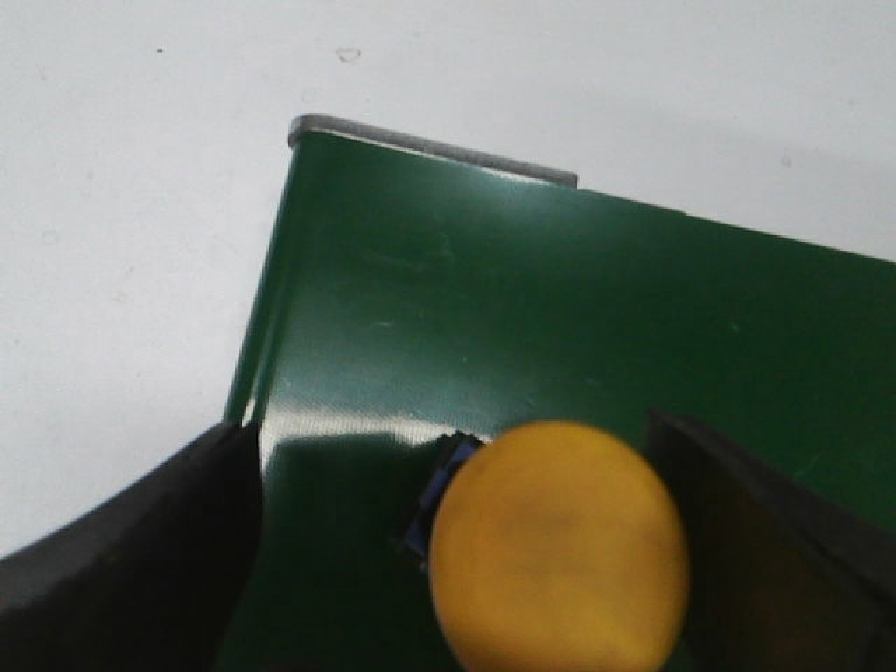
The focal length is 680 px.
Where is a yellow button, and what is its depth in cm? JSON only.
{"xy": [557, 546], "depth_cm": 10.1}
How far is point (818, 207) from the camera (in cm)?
27.7
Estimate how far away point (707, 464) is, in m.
0.099
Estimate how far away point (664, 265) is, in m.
0.191
